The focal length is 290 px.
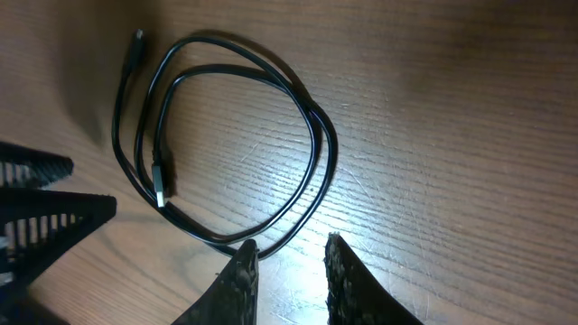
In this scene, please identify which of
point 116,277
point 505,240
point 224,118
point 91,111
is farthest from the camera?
point 116,277

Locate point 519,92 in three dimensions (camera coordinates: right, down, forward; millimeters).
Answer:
(111, -33, 137)

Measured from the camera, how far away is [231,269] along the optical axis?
0.072m

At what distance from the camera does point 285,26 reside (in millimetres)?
168

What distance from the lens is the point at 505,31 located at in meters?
0.134

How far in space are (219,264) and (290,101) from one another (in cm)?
14.0

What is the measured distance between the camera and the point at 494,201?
15.2cm

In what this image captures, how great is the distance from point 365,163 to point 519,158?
0.075m

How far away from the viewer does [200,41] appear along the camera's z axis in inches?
7.41

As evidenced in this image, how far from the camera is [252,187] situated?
0.664 ft

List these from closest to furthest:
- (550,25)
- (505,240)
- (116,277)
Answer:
1. (550,25)
2. (505,240)
3. (116,277)

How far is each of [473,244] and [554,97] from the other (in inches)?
3.25

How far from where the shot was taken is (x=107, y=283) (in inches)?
11.47

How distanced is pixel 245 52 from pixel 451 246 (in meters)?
0.165

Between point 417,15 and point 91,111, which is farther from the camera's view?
point 91,111

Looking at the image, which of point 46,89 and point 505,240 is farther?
point 46,89

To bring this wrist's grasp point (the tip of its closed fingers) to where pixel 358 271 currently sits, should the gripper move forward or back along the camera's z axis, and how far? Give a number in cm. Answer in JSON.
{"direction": "back", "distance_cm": 2.4}

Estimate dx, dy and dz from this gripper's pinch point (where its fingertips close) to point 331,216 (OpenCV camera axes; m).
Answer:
(0.029, 0.000, 0.092)

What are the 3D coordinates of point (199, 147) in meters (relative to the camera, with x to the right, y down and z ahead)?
(-0.062, -0.010, 0.210)

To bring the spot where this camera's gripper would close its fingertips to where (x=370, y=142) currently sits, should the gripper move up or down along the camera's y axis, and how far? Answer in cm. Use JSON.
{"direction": "up", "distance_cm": 4.6}

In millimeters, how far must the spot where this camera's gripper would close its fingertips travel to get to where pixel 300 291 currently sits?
129

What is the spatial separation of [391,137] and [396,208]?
42 mm

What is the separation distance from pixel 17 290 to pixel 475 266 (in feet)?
0.800

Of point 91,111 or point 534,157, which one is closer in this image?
point 534,157

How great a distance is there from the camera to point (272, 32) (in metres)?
0.172

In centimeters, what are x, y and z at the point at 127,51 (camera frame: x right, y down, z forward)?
(-11.5, -8.0, 21.0)

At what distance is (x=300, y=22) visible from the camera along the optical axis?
16.5 centimetres
